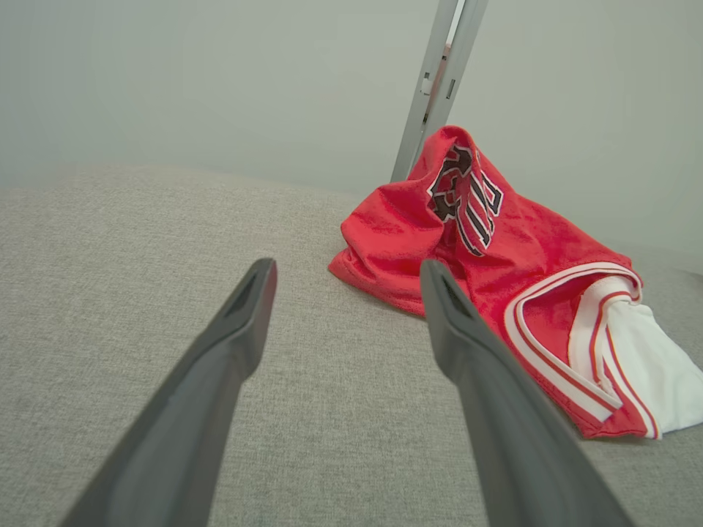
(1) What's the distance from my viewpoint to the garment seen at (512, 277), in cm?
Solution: 29.5 cm
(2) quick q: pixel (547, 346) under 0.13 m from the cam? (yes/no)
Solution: no
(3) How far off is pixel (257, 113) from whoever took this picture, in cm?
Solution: 67.8 cm
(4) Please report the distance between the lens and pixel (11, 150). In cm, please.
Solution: 68.3 cm
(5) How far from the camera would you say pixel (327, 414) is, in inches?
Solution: 8.1 in
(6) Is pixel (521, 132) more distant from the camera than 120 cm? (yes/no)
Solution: no
